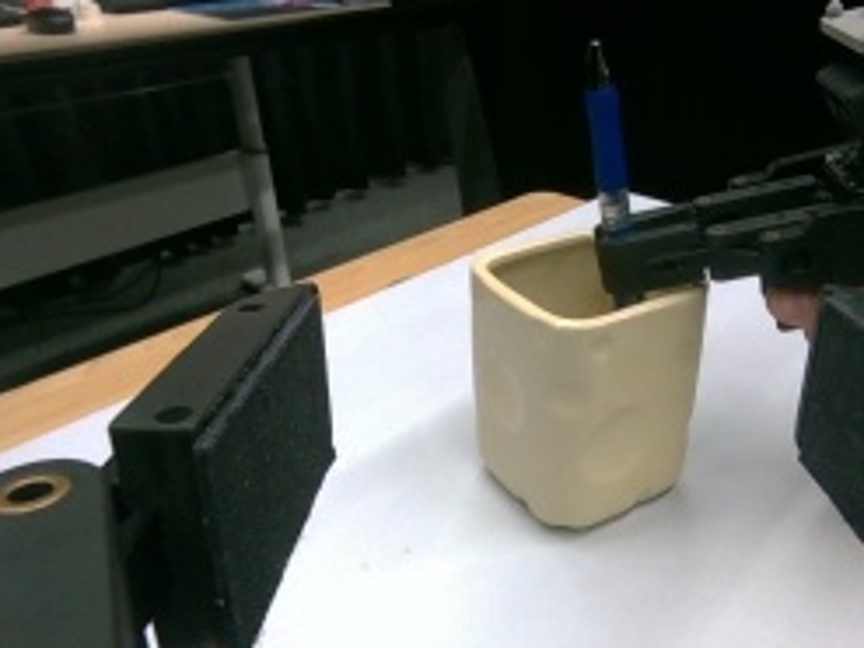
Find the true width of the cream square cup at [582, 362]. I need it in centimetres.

9.3 centimetres or so.

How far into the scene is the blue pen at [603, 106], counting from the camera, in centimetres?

Roughly 28.0 centimetres from the viewpoint.

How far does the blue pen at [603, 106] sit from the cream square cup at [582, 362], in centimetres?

Around 9.5 centimetres, point to point.

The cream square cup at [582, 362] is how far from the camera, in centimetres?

The cream square cup at [582, 362] sits about 28.7 centimetres away.

